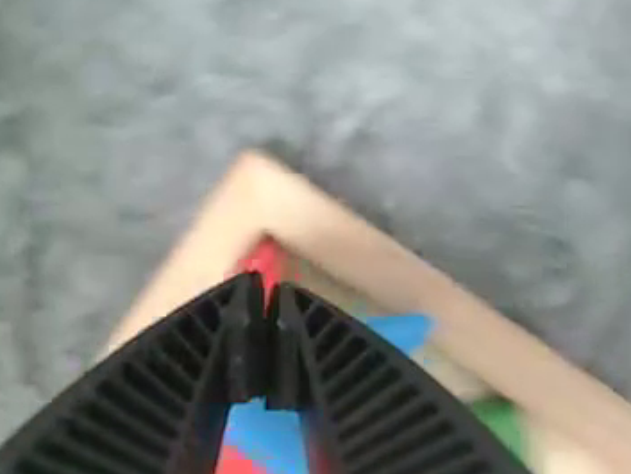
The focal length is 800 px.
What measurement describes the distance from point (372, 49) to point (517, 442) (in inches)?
2.86

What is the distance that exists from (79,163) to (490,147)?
7.2 centimetres

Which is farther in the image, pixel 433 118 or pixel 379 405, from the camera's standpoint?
pixel 433 118

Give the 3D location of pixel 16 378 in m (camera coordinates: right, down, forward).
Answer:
(-0.053, 0.025, 0.147)

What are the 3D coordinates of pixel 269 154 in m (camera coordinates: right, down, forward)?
(-0.008, -0.014, 0.138)

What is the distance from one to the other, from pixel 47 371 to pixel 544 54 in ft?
0.340

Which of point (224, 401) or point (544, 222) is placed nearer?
point (224, 401)

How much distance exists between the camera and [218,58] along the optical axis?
5.36 inches

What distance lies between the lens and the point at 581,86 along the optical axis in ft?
0.453

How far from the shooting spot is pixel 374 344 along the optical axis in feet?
0.358

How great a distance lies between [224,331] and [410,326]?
37mm

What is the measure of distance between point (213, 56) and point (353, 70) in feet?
0.079

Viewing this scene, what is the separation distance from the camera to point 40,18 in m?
0.134

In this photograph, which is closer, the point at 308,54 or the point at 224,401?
the point at 224,401

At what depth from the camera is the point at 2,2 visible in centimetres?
13.4

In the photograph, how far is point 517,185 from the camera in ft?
0.463

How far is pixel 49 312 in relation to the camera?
145mm

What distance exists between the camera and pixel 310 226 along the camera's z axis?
13.4 centimetres

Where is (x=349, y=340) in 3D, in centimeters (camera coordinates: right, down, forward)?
(0.5, 1.4, 11.0)

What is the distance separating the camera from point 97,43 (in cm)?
13.6

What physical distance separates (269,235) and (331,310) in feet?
0.080
